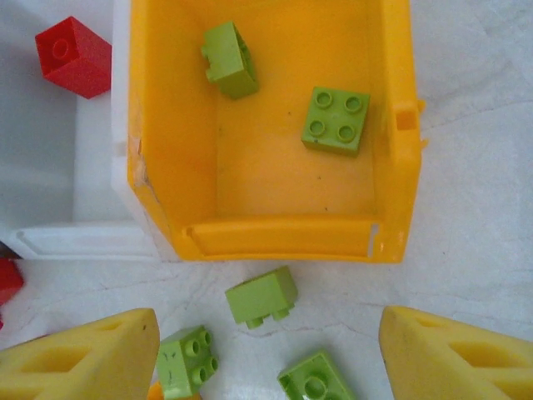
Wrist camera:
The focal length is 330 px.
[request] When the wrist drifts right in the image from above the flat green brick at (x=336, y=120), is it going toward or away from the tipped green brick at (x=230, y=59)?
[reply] away from
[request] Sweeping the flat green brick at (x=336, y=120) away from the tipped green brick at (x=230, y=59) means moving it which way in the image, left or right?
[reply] right
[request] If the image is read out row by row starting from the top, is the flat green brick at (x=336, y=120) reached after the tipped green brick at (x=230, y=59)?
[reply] yes
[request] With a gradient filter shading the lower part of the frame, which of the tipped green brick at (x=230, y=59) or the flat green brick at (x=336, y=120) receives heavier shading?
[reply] the flat green brick
